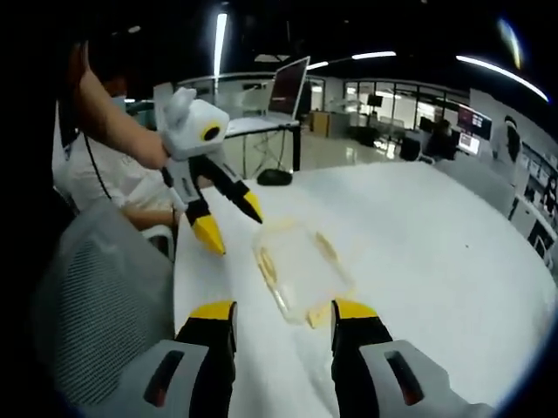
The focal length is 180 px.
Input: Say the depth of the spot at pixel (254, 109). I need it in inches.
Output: ~185.9in.
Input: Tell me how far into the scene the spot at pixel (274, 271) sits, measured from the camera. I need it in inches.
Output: ~10.5in.
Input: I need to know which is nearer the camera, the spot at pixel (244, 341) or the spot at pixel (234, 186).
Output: The spot at pixel (244, 341).
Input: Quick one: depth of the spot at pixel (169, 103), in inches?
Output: ~6.0in.
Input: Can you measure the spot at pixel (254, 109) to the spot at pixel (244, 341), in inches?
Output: ~221.5in.
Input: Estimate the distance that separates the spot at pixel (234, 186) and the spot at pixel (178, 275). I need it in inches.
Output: ~6.7in.
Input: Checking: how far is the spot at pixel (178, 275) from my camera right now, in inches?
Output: ~9.9in.
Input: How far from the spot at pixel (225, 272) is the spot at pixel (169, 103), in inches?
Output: ~9.7in.
